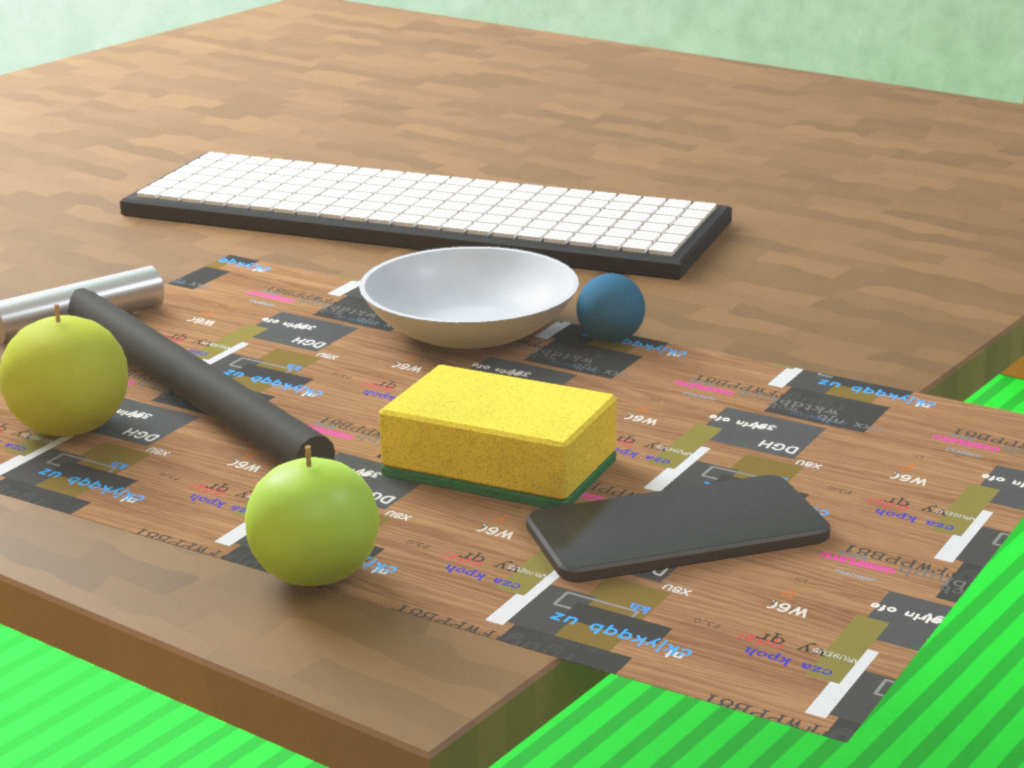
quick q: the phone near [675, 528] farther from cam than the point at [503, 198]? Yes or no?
No

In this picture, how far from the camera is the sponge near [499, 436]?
101.5 cm

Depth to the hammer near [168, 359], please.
115.3 cm

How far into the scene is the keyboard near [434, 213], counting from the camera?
141.8 cm

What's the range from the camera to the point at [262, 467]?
107.0 cm

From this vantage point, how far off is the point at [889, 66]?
421.9 cm

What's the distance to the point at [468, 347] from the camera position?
121.0 cm

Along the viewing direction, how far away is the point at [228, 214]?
144.1 cm

